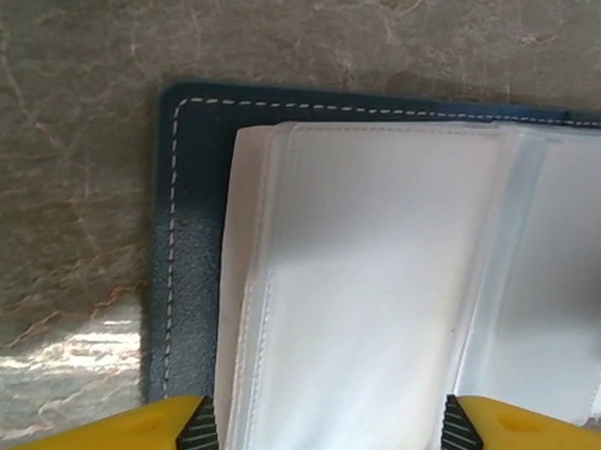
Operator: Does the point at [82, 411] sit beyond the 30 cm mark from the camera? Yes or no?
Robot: No.
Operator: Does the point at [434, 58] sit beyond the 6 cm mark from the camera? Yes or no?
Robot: Yes.
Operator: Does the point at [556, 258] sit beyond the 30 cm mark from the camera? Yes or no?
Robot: No.
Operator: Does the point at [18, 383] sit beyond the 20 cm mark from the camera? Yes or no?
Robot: No.
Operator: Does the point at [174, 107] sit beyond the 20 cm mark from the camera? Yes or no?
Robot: No.
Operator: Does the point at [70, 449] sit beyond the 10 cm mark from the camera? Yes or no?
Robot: No.
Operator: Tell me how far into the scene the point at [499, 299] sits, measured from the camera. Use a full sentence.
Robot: Looking through the camera, the point at [499, 299] is about 14.2 cm away.
